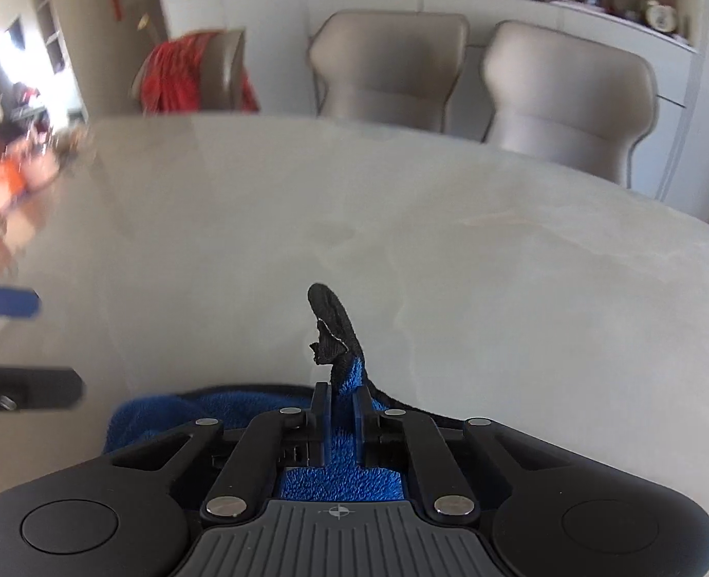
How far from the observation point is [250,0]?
112.3 centimetres

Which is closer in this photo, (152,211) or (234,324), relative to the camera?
(234,324)

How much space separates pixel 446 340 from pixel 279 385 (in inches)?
4.39

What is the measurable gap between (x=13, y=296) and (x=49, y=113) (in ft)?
11.890

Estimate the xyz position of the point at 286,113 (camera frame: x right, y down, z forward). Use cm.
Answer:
(-26.9, -71.6, 143.9)

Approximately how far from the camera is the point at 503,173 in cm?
39.9

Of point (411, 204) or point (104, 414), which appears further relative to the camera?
point (411, 204)

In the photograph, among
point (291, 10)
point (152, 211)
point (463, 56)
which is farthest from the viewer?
point (291, 10)

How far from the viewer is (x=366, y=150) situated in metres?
0.447

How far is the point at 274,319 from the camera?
0.272m

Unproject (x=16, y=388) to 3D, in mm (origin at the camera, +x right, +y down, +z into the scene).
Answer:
(-126, 35, 98)

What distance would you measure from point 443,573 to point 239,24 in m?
1.673

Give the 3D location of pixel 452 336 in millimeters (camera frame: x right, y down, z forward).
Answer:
(65, 31, 250)

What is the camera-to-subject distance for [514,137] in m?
0.886

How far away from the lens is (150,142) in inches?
22.86

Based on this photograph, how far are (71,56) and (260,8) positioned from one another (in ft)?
6.372

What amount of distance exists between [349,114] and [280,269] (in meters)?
0.899

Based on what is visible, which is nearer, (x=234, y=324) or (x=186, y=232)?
(x=234, y=324)

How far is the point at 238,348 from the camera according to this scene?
25.5 centimetres

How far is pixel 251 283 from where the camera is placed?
0.300m

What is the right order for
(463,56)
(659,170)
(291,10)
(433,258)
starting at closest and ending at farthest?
(433,258)
(463,56)
(659,170)
(291,10)

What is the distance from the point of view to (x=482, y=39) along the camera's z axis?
925 mm

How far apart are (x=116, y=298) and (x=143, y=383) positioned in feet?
0.365
